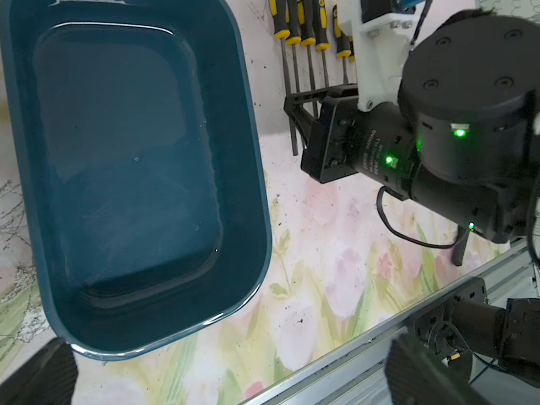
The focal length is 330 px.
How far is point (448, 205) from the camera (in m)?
0.212
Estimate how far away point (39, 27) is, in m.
0.247
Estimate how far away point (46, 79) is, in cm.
25.3
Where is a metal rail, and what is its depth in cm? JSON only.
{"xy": [327, 382], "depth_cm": 37.2}
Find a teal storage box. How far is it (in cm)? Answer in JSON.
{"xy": [123, 167], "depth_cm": 27.8}
